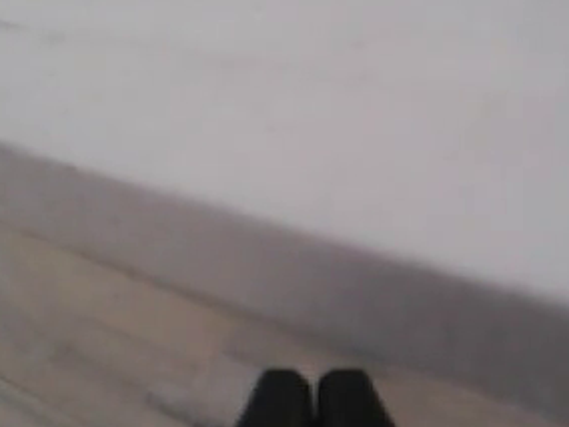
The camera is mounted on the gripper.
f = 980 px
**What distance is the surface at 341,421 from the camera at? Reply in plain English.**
10.0cm from the camera.

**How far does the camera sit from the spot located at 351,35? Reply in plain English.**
The spot located at 351,35 sits about 10.8cm away.

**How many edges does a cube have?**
A cube has twelve edges.

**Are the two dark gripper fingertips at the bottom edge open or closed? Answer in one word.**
Closed

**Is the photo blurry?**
Yes, the whole photo looks blurry.

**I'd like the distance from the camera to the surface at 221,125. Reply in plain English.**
The camera is 9.9cm from the surface at 221,125.

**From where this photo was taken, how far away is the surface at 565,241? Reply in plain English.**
7.0cm or so.

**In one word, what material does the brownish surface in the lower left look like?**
Wood

